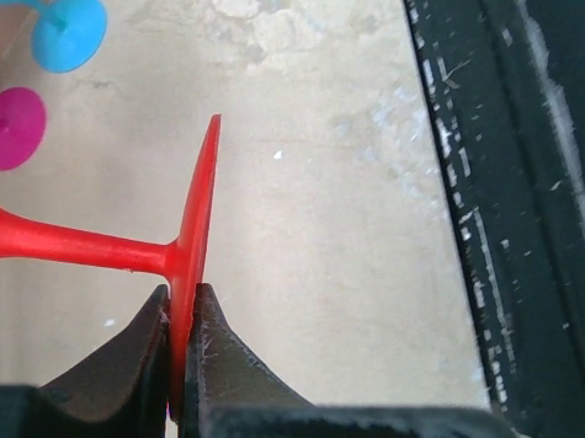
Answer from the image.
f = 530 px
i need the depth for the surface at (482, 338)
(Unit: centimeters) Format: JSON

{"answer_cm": 31.0}

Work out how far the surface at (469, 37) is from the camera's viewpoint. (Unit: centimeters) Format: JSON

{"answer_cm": 34.5}

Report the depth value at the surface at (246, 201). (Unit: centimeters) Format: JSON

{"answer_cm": 35.7}

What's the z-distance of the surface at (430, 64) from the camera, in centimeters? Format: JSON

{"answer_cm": 34.8}

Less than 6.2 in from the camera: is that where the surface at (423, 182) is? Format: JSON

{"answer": false}

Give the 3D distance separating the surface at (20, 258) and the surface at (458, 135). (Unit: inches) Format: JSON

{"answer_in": 12.8}

